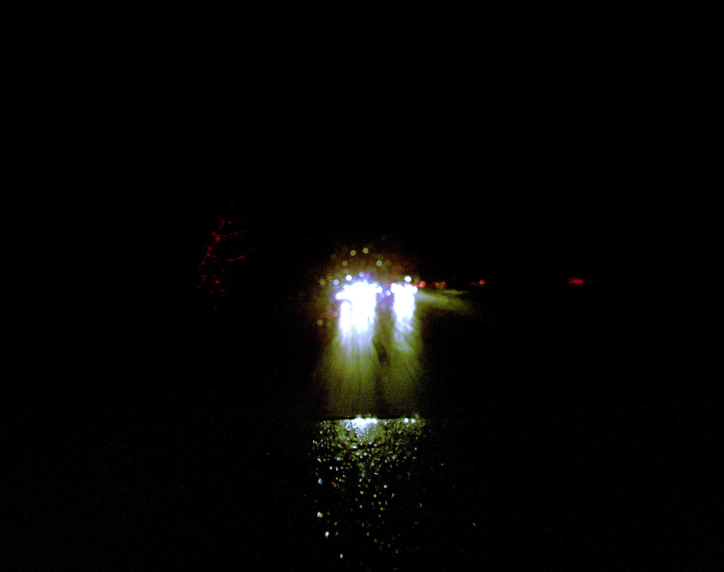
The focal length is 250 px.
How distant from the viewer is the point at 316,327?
10.6 meters

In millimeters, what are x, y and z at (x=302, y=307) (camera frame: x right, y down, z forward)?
(-4841, 1492, 20118)

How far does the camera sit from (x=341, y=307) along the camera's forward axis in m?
19.1

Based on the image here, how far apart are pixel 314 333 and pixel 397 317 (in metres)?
5.08

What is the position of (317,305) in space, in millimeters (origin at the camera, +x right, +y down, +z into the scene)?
(-4110, 1458, 22742)

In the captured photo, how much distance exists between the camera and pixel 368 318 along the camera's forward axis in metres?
12.7

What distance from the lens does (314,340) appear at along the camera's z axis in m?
8.07

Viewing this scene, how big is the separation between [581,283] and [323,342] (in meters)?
26.9

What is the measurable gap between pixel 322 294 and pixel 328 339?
116 ft

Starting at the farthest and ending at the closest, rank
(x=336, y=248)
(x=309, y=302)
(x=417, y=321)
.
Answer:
(x=336, y=248), (x=309, y=302), (x=417, y=321)

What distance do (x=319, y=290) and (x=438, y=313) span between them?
119 feet

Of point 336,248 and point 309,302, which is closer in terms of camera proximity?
point 309,302

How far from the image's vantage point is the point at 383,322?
37.5 ft

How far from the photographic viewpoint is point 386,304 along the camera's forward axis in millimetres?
21379

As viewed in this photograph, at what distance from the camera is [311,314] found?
50.8ft

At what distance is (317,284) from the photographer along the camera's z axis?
1855 inches

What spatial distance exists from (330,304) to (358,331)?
1367 cm

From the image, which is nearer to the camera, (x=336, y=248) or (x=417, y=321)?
(x=417, y=321)

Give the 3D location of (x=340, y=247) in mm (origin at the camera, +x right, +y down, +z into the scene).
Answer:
(-4597, -8465, 51866)

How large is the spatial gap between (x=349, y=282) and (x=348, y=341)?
21404 millimetres

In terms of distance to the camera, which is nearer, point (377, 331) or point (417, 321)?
point (377, 331)

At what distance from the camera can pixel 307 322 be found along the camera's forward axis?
12.1 metres

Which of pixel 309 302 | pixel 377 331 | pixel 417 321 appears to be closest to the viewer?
pixel 377 331
